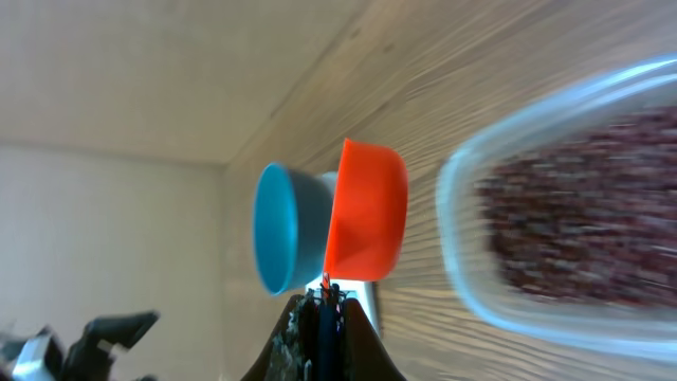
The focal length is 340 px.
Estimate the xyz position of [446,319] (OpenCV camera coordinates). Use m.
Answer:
(0.102, 0.119, 0.314)

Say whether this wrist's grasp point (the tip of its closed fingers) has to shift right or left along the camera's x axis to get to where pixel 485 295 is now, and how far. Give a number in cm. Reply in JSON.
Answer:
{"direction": "right", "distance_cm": 9.1}

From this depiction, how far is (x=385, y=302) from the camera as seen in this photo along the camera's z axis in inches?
15.42

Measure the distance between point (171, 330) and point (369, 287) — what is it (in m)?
0.866

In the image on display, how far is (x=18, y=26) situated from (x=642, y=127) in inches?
27.86

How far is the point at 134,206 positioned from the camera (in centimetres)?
102.3

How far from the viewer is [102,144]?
0.933 m

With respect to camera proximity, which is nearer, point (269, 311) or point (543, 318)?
point (543, 318)

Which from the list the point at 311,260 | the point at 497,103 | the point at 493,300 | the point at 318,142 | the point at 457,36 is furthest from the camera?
the point at 318,142

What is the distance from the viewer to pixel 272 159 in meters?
0.762

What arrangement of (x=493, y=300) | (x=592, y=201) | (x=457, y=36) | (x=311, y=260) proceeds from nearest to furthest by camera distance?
(x=592, y=201)
(x=493, y=300)
(x=457, y=36)
(x=311, y=260)

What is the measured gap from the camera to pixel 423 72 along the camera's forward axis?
1.168ft

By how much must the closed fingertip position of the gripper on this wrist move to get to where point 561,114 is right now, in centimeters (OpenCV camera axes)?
(11.6, -7.3, 7.9)

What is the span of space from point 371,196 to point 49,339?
44.6 centimetres

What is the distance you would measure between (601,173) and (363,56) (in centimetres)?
34.1

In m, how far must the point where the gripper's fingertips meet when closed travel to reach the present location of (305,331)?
0.024

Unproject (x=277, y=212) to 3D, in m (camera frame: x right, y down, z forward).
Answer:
(-0.087, 0.035, 0.515)

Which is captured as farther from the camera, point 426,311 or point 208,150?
point 208,150

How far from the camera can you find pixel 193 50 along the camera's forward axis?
55.0 centimetres

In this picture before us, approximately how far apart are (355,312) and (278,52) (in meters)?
0.554

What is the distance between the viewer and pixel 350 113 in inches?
18.83

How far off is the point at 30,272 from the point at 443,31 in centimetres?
110.9

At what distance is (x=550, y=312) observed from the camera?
19.5cm

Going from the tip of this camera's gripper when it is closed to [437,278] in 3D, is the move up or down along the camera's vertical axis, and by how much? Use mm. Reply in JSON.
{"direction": "down", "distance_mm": 51}

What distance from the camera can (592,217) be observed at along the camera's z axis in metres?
0.184

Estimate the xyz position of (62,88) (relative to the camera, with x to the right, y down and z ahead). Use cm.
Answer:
(-51.8, -19.1, 64.6)

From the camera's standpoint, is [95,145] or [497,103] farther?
[95,145]
